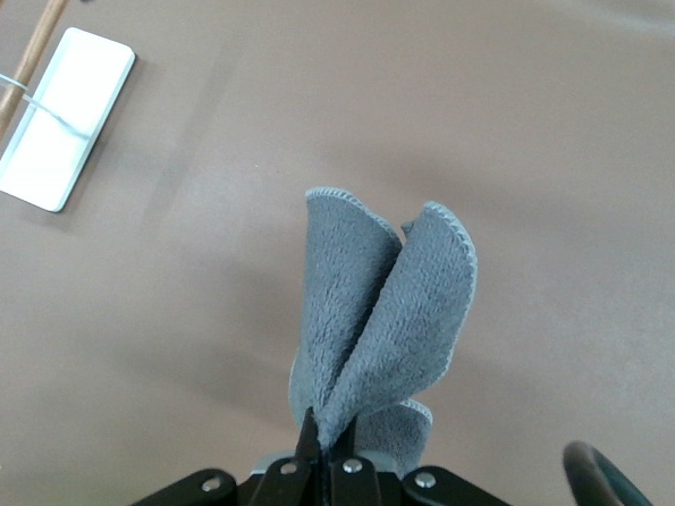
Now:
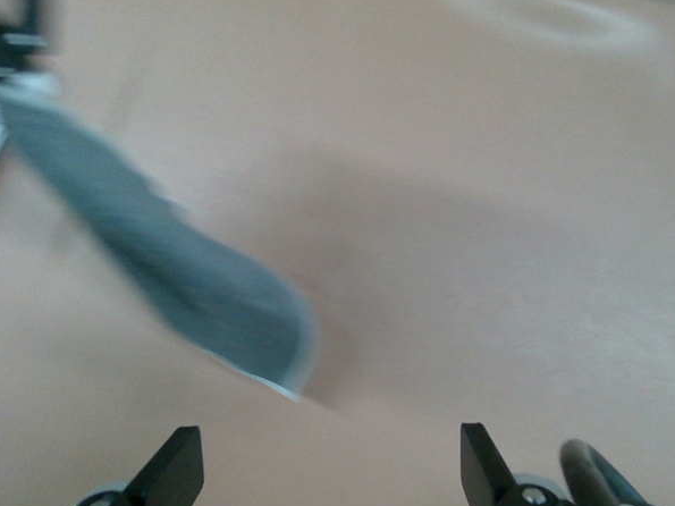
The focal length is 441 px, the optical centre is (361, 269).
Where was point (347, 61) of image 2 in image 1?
[426, 51]
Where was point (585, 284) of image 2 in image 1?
[661, 274]
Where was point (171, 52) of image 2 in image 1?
[259, 42]
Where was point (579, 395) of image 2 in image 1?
[651, 385]
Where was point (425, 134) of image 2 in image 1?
[502, 122]
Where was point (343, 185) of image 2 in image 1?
[419, 170]
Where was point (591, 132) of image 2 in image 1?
[672, 123]
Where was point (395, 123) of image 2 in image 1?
[472, 111]
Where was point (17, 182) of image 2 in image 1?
[115, 160]
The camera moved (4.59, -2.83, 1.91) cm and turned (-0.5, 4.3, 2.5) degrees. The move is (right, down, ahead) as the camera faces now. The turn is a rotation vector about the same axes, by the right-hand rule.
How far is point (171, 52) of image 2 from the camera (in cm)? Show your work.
Match in image 1: (259, 42)
Lens distortion: small
With the camera's turn undone = (259, 42) rotated by (0.5, -4.3, -2.5) degrees = (213, 38)
Shift in x = 213 - 171 = 42 px
Pixels from centre = 213 - 361 = -148 px
Depth = (focal length * move right - pixels from centre * move ahead) / shift = (441 * 4.59 - (-148) * 1.91) / 42 = (2024.19 - (-282.68)) / 42 = 2306.87 / 42 = 54.9 cm
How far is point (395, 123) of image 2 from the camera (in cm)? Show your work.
Match in image 1: (472, 111)
Lens distortion: small
With the camera's turn undone = (472, 111) rotated by (0.5, -4.3, -2.5) degrees = (431, 105)
Shift in x = 431 - 395 = 36 px
Pixels from centre = 431 - 361 = 70 px
Depth = (focal length * move right - pixels from centre * move ahead) / shift = (441 * 4.59 - 70 * 1.91) / 36 = (2024.19 - 133.7) / 36 = 1890.49 / 36 = 52.5 cm
